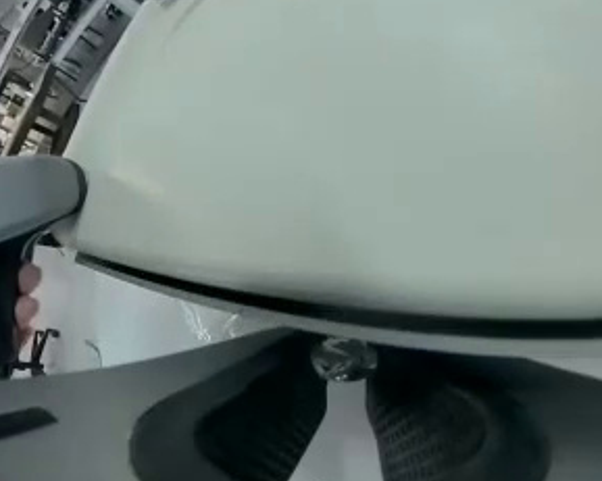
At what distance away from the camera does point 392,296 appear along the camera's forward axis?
0.288ft

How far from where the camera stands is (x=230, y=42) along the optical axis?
98 mm

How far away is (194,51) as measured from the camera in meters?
0.109

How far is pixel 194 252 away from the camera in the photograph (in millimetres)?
97

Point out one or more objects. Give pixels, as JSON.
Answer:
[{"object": "small metal knob", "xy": [340, 361]}]

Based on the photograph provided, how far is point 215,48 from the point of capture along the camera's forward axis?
102 mm

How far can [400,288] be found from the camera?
0.087 meters

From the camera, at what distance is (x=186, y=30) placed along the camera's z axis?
0.118 m

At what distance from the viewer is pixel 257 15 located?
93 millimetres
